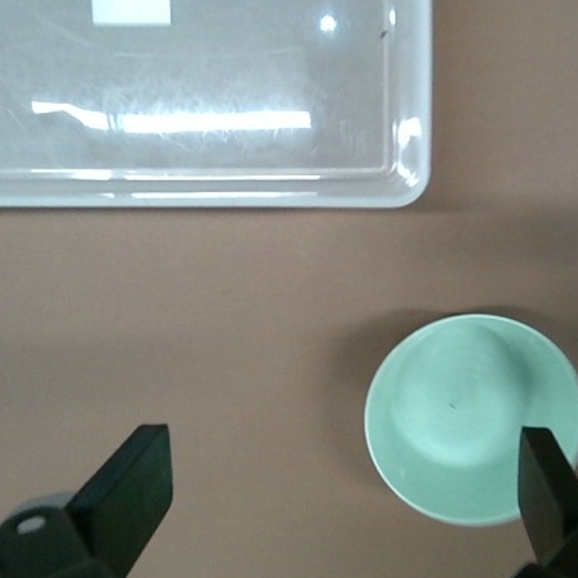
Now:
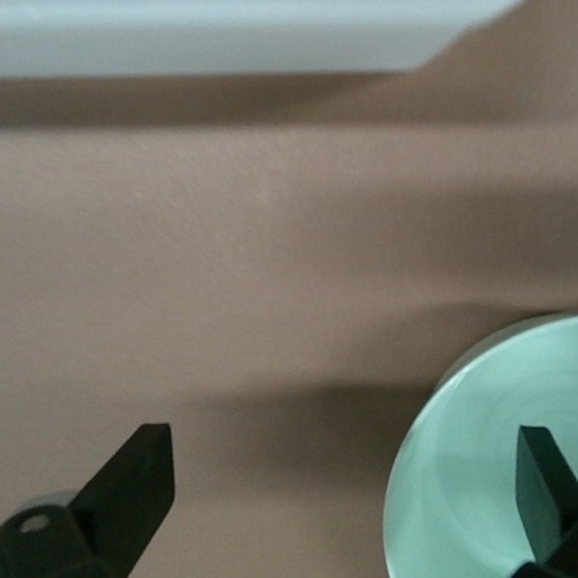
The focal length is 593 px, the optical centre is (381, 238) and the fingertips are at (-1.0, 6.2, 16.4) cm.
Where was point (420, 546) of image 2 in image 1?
[383, 434]
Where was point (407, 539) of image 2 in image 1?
[377, 430]
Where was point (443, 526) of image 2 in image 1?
[394, 425]
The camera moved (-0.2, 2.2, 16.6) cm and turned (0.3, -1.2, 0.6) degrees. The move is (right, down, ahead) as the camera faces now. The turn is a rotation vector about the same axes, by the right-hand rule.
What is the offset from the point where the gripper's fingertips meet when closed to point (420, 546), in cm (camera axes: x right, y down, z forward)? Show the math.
Match in image 1: (383, 434)
Lens distortion: small
Without the rotation = (383, 434) rotated by (-0.3, 1.2, -0.6) degrees = (398, 437)
Parallax in y = 437 - 546 = -109 px
Pixels from centre = 437 - 238 = 199 px
Depth = (focal length * move down - pixels from centre * move ahead) / parallax = (593 * 2.2 - 199 * 16.6) / (-109) = (1304.6 - 3303.4) / (-109) = -1998.8 / (-109) = 18.3 cm
Right of the camera = (x - centre x) * depth / focal length = (420 - 381) * 18.3 / 593 = 1.2 cm
Down from the camera = (y - centre y) * depth / focal length = (546 - 238) * 18.3 / 593 = 9.5 cm
From the fingertips = (right, down, depth) - fingertips = (1.2, 9.5, 18.3) - (-1.0, 6.2, 16.4) = (2.2, 3.3, 1.9) cm
Between the fingers? no
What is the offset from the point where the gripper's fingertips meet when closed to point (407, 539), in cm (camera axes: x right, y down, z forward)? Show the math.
Match in image 1: (377, 430)
Lens distortion: small
Without the rotation = (377, 430) rotated by (-0.3, 1.2, -0.6) degrees = (391, 433)
Parallax in y = 433 - 539 = -106 px
Pixels from centre = 433 - 238 = 195 px
Depth = (focal length * move down - pixels from centre * move ahead) / parallax = (593 * 2.2 - 195 * 16.6) / (-106) = (1304.6 - 3237) / (-106) = -1932.4 / (-106) = 18.2 cm
Right of the camera = (x - centre x) * depth / focal length = (407 - 381) * 18.2 / 593 = 0.8 cm
Down from the camera = (y - centre y) * depth / focal length = (539 - 238) * 18.2 / 593 = 9.2 cm
From the fingertips = (right, down, depth) - fingertips = (0.8, 9.2, 18.2) - (-1.0, 6.2, 16.4) = (1.8, 3.0, 1.8) cm
Between the fingers? no
